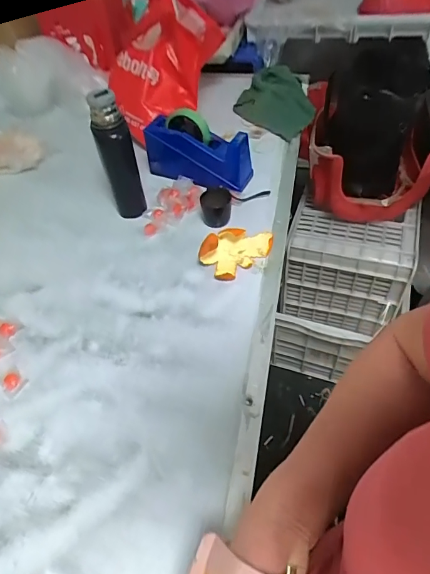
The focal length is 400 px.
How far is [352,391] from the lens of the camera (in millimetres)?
365

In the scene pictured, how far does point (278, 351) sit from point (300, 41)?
90.1cm

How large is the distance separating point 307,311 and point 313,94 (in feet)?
1.697

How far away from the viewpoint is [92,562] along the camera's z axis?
398mm

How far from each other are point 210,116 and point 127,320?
32.33 inches

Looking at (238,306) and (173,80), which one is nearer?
(238,306)

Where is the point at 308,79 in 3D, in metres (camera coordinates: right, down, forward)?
(0.237, -0.525, 1.017)

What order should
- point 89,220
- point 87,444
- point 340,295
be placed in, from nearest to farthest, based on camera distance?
point 87,444, point 89,220, point 340,295

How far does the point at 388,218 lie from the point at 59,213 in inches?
26.45

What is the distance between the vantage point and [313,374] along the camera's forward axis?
1176mm

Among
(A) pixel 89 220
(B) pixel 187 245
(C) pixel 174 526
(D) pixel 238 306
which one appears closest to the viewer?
(C) pixel 174 526

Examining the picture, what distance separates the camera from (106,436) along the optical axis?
47.5cm

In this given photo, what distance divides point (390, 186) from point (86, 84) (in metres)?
0.793

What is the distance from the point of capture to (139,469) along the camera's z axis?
449 mm

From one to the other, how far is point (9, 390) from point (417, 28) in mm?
1295

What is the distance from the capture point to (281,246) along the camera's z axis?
679 millimetres

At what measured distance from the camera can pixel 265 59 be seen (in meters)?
1.133

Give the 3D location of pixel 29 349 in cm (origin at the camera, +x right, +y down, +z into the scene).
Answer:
(-26.4, 8.9, 56.5)

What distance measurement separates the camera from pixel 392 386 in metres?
0.355

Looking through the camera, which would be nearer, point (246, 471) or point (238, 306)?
point (246, 471)

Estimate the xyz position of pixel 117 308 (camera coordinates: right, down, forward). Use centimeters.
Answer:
(-14.7, 3.2, 60.3)

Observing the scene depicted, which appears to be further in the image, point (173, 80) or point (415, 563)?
point (173, 80)

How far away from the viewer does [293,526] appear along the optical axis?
322mm
